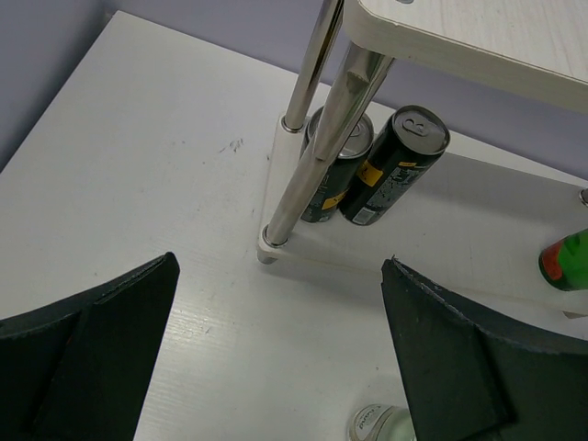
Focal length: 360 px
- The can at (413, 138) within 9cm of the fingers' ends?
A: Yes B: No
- B
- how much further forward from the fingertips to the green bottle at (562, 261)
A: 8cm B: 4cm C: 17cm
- C
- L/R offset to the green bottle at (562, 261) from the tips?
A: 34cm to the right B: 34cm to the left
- A
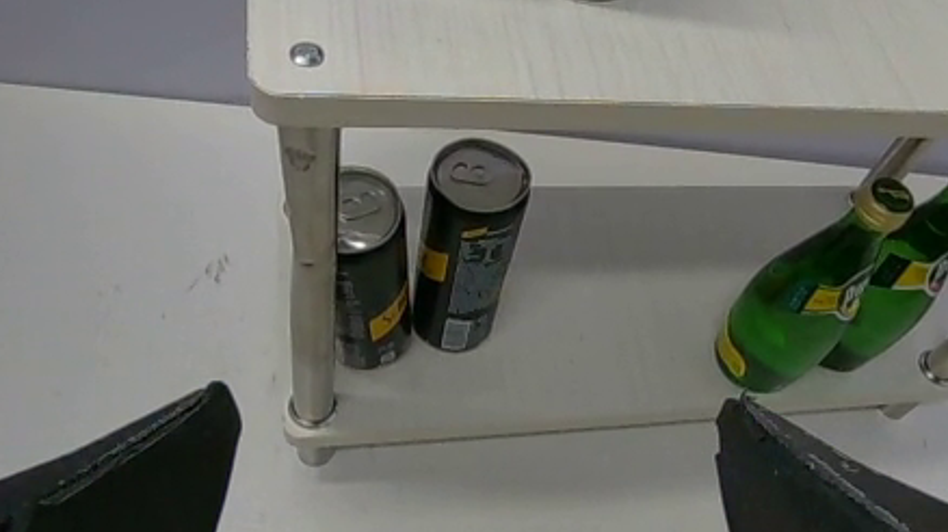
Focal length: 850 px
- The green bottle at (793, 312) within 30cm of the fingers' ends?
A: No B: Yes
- A
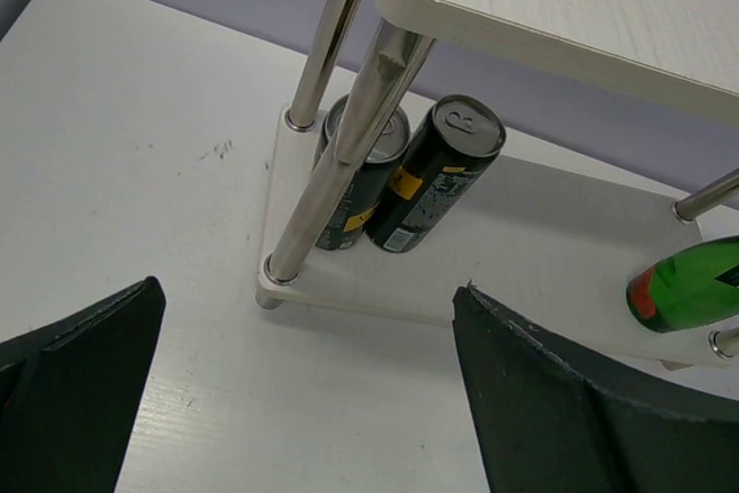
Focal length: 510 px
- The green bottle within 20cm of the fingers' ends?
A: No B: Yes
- A
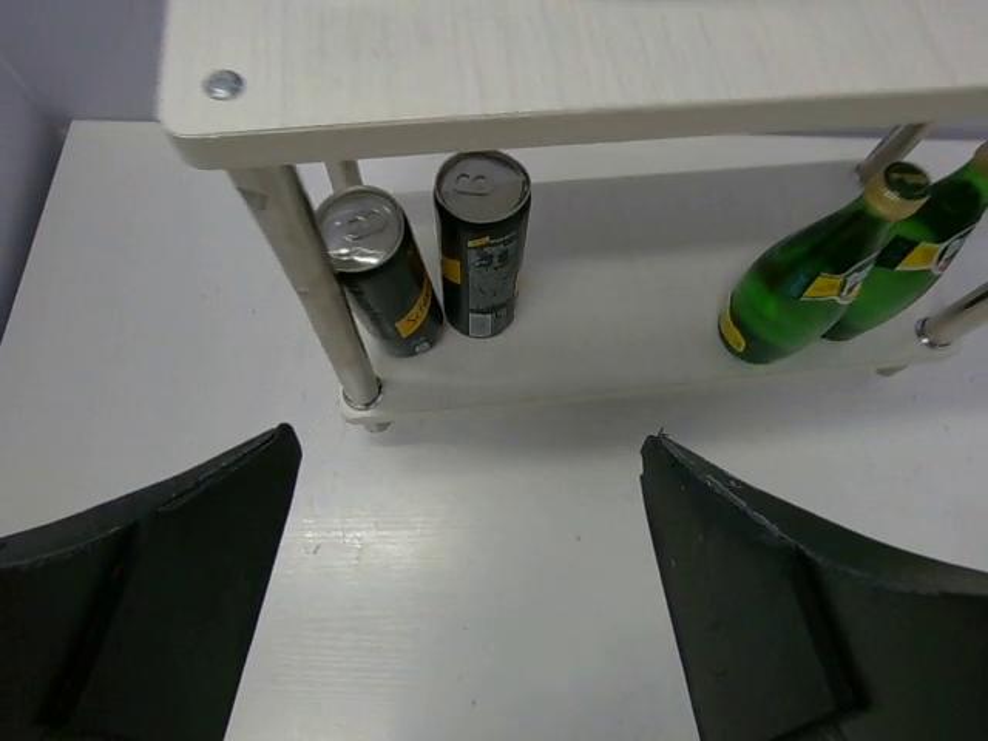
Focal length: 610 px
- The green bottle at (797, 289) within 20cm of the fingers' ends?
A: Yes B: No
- B
